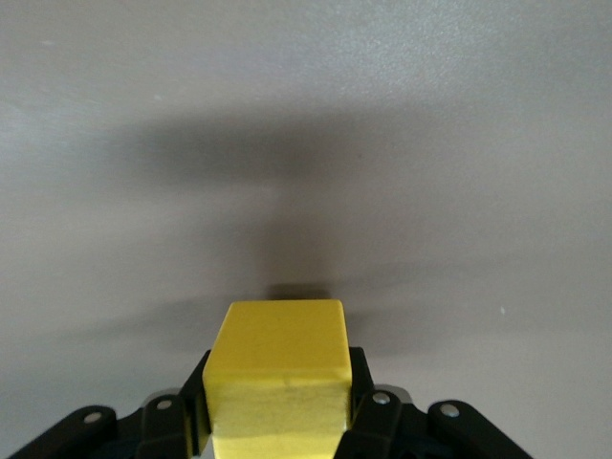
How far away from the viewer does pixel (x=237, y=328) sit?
Depth: 14.5 centimeters.
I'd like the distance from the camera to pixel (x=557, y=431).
It's 19.8 centimeters away.
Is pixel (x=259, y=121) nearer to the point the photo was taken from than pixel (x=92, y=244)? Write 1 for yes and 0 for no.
1
